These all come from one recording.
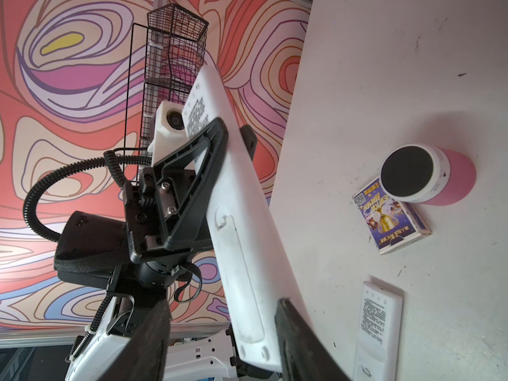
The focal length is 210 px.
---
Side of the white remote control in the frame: right.
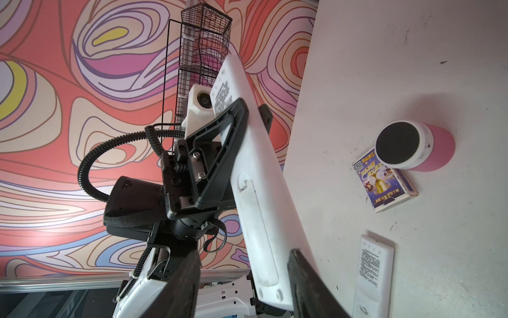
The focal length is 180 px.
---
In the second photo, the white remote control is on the right.
